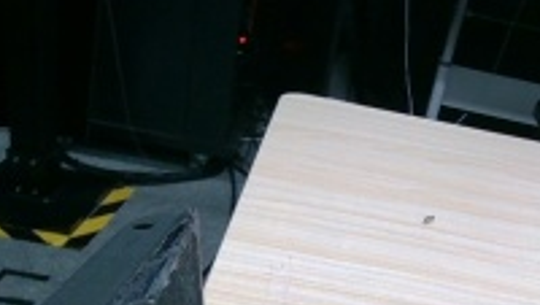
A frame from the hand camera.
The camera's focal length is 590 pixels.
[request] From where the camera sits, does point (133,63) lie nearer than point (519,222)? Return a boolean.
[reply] false
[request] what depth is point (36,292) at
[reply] 1.32 metres
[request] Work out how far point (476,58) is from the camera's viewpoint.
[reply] 2.08 metres
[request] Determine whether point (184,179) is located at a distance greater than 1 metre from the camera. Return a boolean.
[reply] true
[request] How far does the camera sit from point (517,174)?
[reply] 0.45 metres
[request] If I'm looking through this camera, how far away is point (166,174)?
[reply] 1.89 metres
